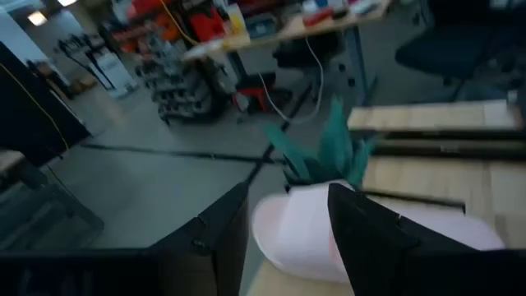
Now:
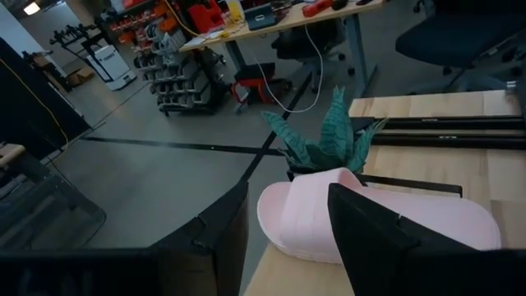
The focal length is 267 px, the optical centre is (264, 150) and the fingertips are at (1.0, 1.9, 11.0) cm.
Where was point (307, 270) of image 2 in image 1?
[305, 287]
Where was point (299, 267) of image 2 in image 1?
[296, 284]
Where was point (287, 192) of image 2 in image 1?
[284, 207]
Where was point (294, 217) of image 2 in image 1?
[290, 233]
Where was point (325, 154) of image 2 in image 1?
[324, 167]
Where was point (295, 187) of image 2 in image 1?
[292, 201]
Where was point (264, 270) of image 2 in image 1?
[260, 288]
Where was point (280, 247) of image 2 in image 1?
[276, 264]
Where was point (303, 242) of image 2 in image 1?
[299, 259]
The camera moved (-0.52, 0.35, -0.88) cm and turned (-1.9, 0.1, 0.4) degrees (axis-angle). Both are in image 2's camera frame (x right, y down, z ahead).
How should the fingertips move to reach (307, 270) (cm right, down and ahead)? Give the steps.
In image 1: (305, 287)
Lens distortion: small
With the camera's turn undone = (305, 287) rotated by (1.9, -0.1, -0.4) degrees = (305, 276)
Parallax in y = 276 - 270 = 6 px, too small to triangulate
Depth: about 29.2 cm
Right of the camera = (x - centre x) * depth / focal length = (307 - 264) * 29.2 / 267 = 4.7 cm
Down from the camera = (y - centre y) * depth / focal length = (270 - 150) * 29.2 / 267 = 13.1 cm
Offset = (right, down, depth) - fingertips = (4.7, 13.1, 29.2) - (1.0, 1.9, 11.0) = (3.7, 11.2, 18.2) cm
Would closing now pinch that exact spot? no
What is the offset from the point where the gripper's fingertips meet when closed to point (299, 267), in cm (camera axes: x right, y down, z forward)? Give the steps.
In image 1: (296, 284)
Lens distortion: small
With the camera's turn undone = (296, 284) rotated by (1.9, -0.1, -0.4) degrees = (296, 273)
Parallax in y = 273 - 267 = 6 px, too small to triangulate
Depth: about 29.8 cm
Right of the camera = (x - centre x) * depth / focal length = (299 - 264) * 29.8 / 267 = 3.9 cm
Down from the camera = (y - centre y) * depth / focal length = (267 - 150) * 29.8 / 267 = 13.1 cm
Offset = (right, down, depth) - fingertips = (3.9, 13.1, 29.8) - (1.0, 1.9, 11.0) = (2.9, 11.2, 18.8) cm
Would closing now pinch that exact spot? no
